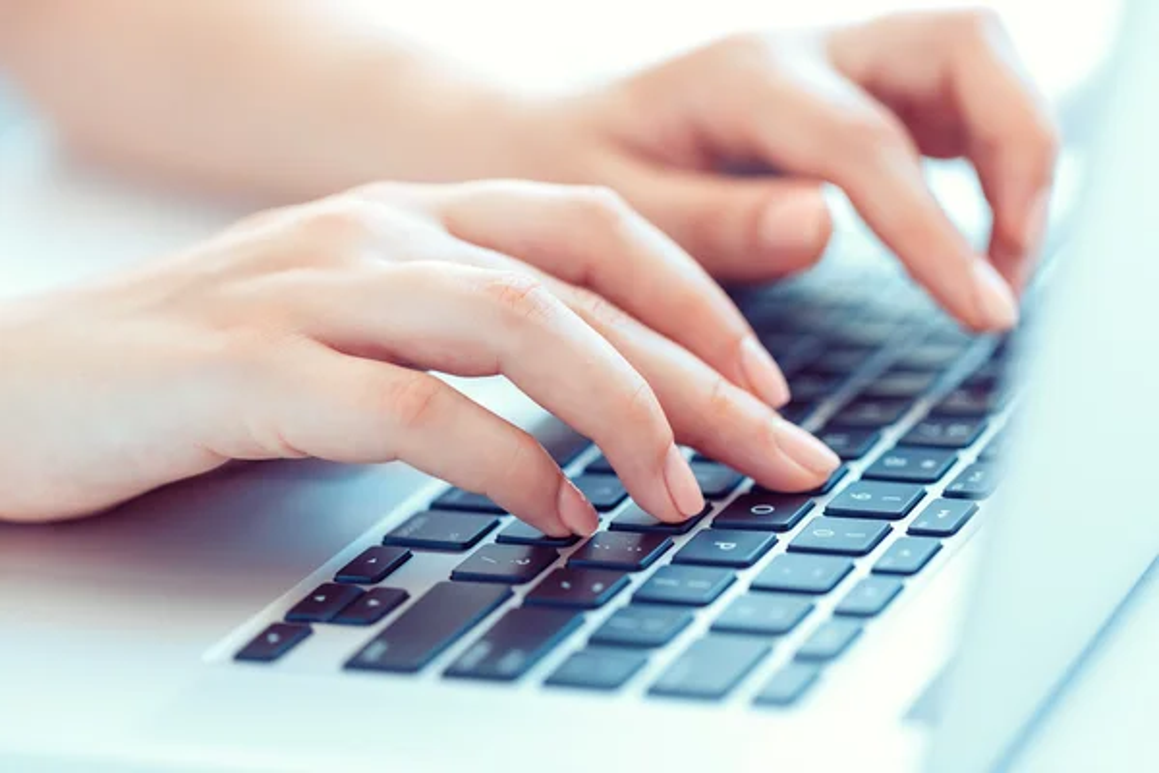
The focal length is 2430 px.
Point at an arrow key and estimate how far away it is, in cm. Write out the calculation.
Pixel: (273, 642)
Edge pixels: (236, 659), (308, 627)
Size in pixels = sqrt((308 - 236)^2 + (659 - 627)^2) = 79 px
Actual size ≈ 1.4 cm
Depth = focal length * actual size / size in pixels = 2430 * 1.4 / 79 = 43.1 cm
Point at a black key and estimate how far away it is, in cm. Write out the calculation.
Pixel: (429, 627)
Edge pixels: (346, 667), (505, 586)
Size in pixels = sqrt((505 - 346)^2 + (667 - 586)^2) = 178 px
Actual size ≈ 3.2 cm
Depth = focal length * actual size / size in pixels = 2430 * 3.2 / 178 = 43.7 cm
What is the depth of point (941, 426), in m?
0.528
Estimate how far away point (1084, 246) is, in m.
0.369
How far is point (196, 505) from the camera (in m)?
0.515
